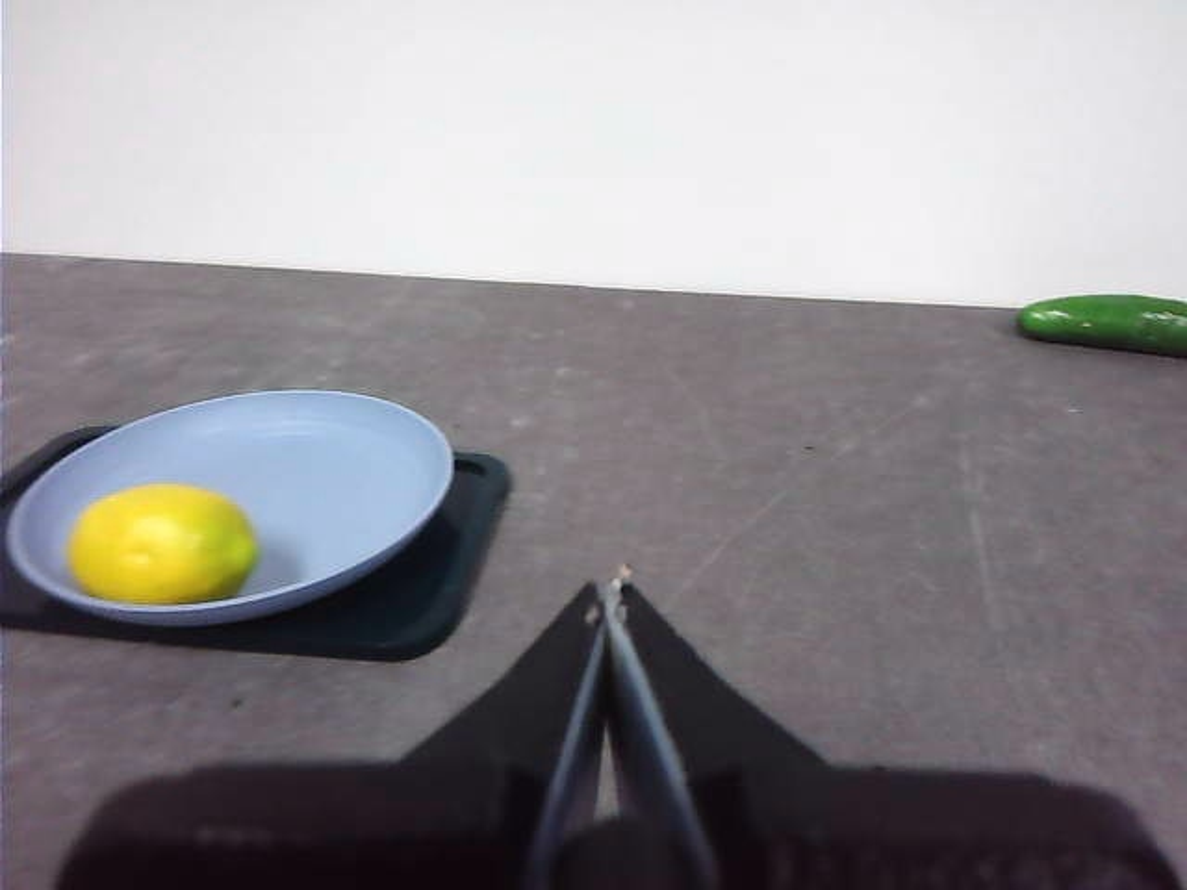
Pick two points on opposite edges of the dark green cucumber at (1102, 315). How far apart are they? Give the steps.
Actual size ≈ 4.2 cm
Edge pixels: (1099, 346), (1105, 295)
Size in pixels = sqrt((1105 - 1099)^2 + (346 - 295)^2) = 51 px
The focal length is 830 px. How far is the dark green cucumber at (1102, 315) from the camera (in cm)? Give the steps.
Distance from the camera = focal length * actual size / size in pixels = 830 * 4.2 / 51 = 68.4 cm
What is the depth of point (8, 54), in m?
0.74
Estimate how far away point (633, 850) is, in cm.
10.4
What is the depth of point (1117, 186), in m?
0.72
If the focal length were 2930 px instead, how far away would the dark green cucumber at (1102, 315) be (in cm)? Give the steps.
Distance from the camera = focal length * actual size / size in pixels = 2930 * 4.2 / 51 = 241.3 cm
